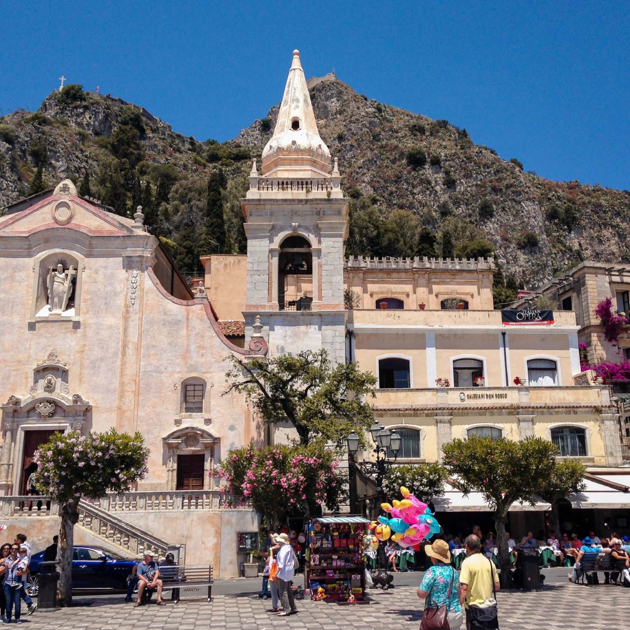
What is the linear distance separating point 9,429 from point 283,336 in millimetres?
11137

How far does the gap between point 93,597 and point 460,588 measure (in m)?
13.9

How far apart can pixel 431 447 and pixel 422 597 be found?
24671 mm

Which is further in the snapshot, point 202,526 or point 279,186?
point 279,186

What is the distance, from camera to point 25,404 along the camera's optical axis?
96.3ft

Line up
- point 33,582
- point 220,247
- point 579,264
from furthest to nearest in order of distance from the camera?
point 220,247, point 579,264, point 33,582

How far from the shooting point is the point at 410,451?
3434 cm

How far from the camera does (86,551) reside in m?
21.8

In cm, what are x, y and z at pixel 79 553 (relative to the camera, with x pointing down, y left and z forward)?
(676, 666, 2170)

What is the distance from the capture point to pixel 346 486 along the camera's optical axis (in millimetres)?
29422

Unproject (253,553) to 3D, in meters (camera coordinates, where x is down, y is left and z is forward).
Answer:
(7.83, 2.04, 25.19)

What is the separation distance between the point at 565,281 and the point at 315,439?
32.5 metres

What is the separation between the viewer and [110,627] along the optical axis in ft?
49.6

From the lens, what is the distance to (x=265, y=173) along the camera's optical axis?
3569cm

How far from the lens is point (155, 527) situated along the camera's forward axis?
25922mm

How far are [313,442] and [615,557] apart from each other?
9457 mm

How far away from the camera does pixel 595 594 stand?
19.4m

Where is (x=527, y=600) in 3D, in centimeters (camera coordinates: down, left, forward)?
(682, -507, 1827)

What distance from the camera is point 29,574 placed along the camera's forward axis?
2108 centimetres

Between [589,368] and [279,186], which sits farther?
[589,368]

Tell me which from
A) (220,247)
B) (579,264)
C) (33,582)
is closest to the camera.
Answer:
(33,582)

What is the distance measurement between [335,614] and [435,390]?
64.6ft

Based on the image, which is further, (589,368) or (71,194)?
(589,368)
